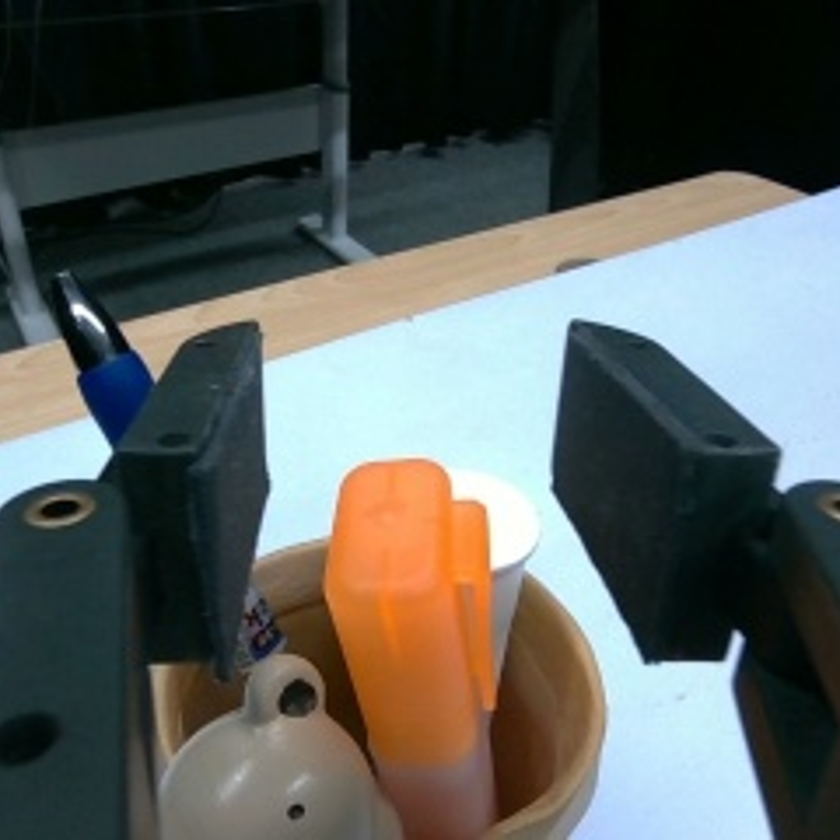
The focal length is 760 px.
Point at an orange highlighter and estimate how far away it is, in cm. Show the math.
Position in the image: (407, 544)
Opposite edges: (344, 653), (487, 646)
Apparent size = sqrt((487 - 344)**2 + (653 - 646)**2) = 143 px
True size ~ 1.9 cm
Distance from the camera = focal length * true size / apparent size = 760 * 1.9 / 143 = 10.1 cm
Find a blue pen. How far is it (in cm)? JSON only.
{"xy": [117, 379], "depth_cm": 12.6}
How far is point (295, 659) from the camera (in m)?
0.10
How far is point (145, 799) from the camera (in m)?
0.05
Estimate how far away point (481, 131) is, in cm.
257.1
